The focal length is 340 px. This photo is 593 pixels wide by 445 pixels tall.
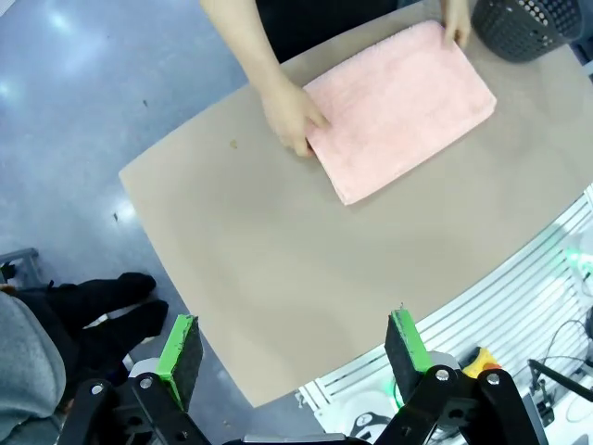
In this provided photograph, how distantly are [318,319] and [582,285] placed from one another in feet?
2.631

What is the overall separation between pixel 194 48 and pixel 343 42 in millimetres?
1258

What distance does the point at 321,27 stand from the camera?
0.677 m

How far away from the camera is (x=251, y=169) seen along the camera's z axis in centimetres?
65.8

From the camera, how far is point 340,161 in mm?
625

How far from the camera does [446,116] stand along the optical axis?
609mm

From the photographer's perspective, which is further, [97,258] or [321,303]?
[97,258]

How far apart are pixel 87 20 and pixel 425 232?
2360mm

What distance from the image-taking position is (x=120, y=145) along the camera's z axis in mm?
1595

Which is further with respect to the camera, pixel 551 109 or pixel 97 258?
pixel 97 258

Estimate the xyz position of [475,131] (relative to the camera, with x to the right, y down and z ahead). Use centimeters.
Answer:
(38.6, -20.8, 63.1)

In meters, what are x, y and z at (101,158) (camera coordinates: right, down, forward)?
(-1.063, -0.378, 1.602)

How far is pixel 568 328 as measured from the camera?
743 millimetres

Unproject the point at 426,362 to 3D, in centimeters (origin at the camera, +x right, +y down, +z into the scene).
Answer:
(4.4, 4.5, 10.1)

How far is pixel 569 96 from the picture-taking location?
2.012 feet

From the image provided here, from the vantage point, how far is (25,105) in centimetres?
164.4

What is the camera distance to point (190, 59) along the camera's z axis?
157.4cm

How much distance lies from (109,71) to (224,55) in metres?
0.715

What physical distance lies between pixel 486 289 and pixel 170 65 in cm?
176.3

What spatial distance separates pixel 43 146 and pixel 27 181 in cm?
24.5

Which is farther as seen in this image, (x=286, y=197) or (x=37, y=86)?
(x=37, y=86)
